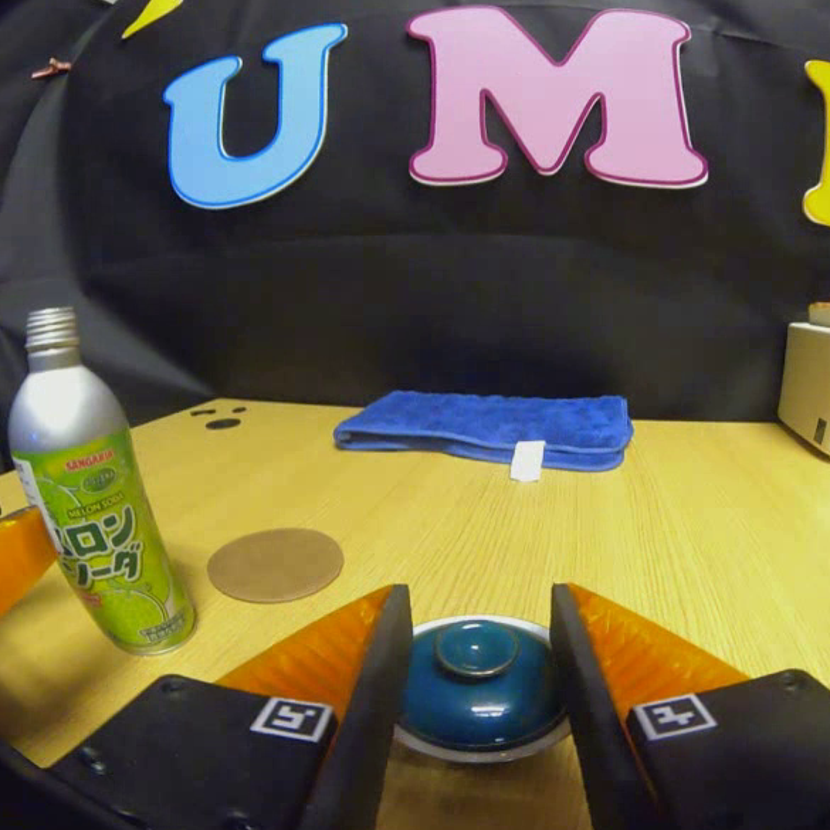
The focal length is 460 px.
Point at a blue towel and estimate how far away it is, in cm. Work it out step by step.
Pixel: (460, 423)
Edge pixels: (339, 426), (630, 434)
Size in pixels = √((630 - 339)² + (434 - 426)²) = 291 px
Physical size ≈ 36.8 cm
Distance = focal length × physical size / size in pixels = 460 × 36.8 / 291 = 58.2 cm
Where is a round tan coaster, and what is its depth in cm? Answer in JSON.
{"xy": [271, 565], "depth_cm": 27.6}
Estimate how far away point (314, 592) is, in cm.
25.4
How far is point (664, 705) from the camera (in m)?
0.061
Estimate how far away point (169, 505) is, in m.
0.363
